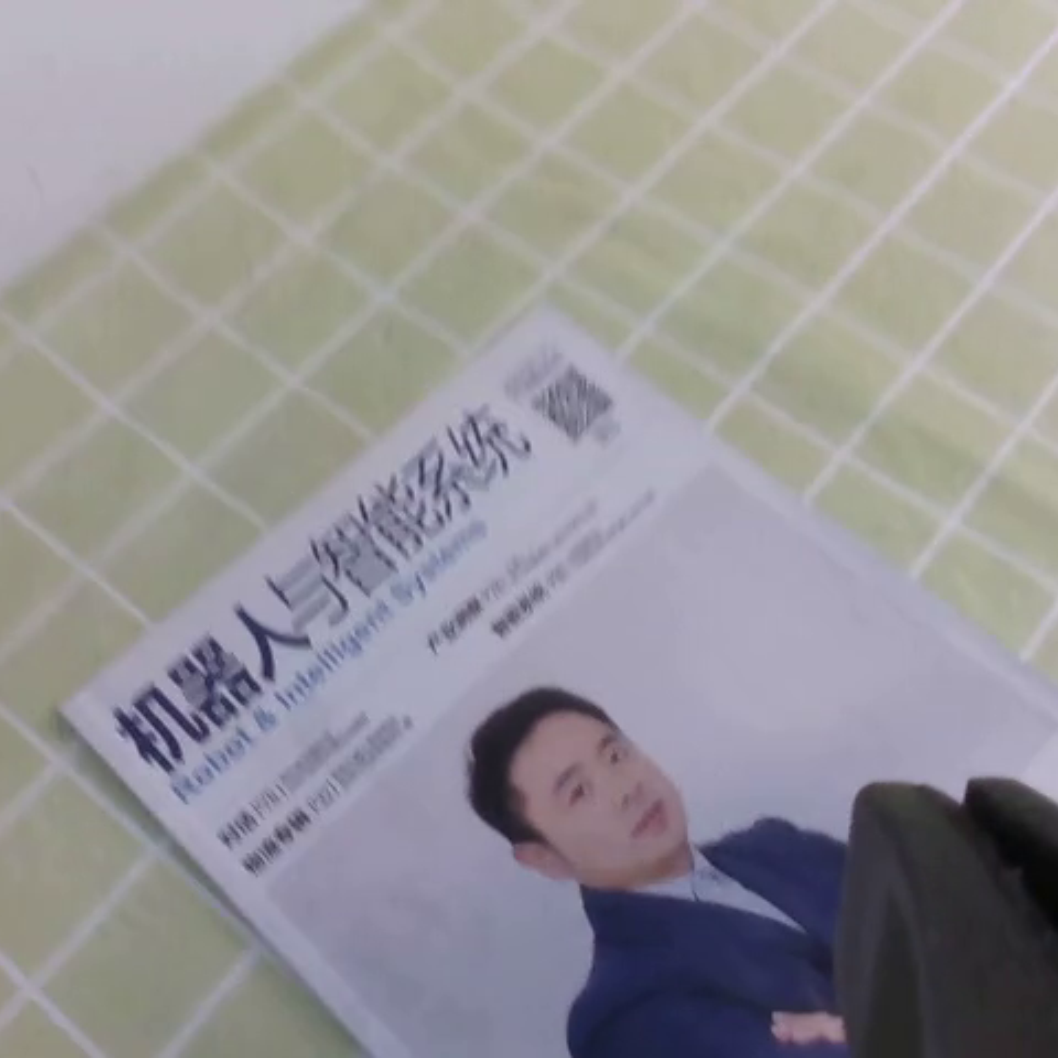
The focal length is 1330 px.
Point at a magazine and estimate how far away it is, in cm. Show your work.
Location: (523, 728)
Edge pixels: (335, 1010), (856, 545)
Apparent size = √((856 − 335)² + (1010 − 545)²) = 698 px
Physical size ≈ 23.3 cm
Depth = focal length × physical size ÷ apparent size = 1330 × 23.3 ÷ 698 = 44.4 cm
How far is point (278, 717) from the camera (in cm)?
42.5
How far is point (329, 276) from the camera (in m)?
0.53
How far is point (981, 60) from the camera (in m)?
0.60
